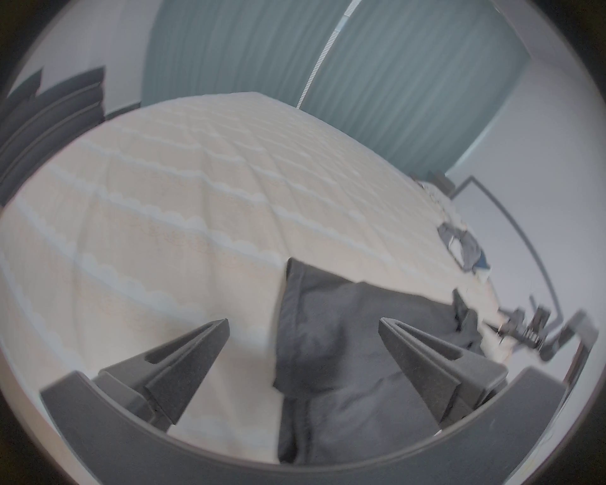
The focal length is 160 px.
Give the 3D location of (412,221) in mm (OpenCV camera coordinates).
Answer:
(359, -71, 469)

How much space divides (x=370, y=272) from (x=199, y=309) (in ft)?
0.704

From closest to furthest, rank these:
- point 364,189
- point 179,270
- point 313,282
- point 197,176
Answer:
point 179,270, point 313,282, point 197,176, point 364,189

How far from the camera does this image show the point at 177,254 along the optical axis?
0.123 metres

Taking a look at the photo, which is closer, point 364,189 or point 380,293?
point 380,293

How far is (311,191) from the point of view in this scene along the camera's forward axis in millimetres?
281

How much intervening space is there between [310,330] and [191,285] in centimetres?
10.7

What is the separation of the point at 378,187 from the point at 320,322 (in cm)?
49.8

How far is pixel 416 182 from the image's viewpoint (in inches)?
47.04

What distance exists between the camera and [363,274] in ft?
0.713

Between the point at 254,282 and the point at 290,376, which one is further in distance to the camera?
the point at 254,282

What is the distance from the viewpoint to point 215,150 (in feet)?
0.783

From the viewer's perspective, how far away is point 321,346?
0.128 m

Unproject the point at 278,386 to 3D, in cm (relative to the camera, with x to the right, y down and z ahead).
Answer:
(-1.8, 10.7, 9.8)

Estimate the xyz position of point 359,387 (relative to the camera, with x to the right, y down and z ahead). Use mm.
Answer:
(53, 134, 116)

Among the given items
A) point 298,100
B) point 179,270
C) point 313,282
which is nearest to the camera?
point 179,270

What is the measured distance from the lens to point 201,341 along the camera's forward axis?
6.3 cm

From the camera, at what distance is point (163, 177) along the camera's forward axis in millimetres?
162

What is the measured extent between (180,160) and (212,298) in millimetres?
211

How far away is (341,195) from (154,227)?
313 mm

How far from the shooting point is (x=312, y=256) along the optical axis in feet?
0.640

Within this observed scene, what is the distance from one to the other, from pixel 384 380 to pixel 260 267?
0.178 metres

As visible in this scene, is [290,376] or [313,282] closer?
[290,376]
